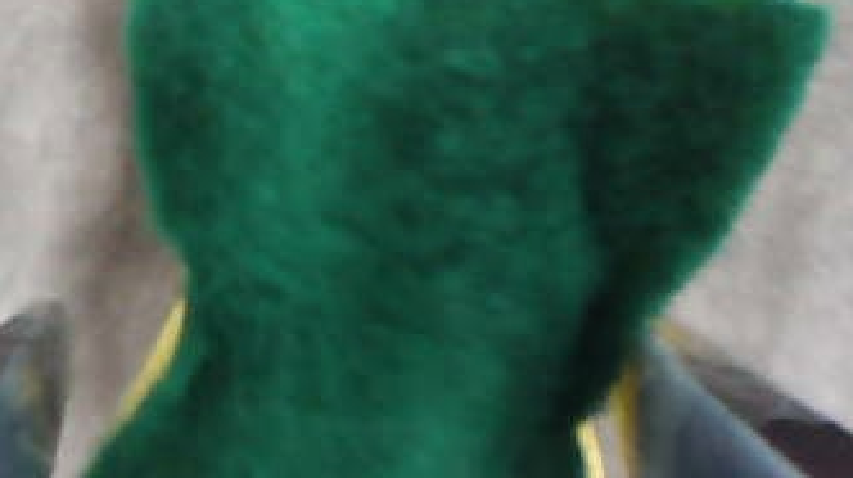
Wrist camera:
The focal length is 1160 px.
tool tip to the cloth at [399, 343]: 2.1 centimetres
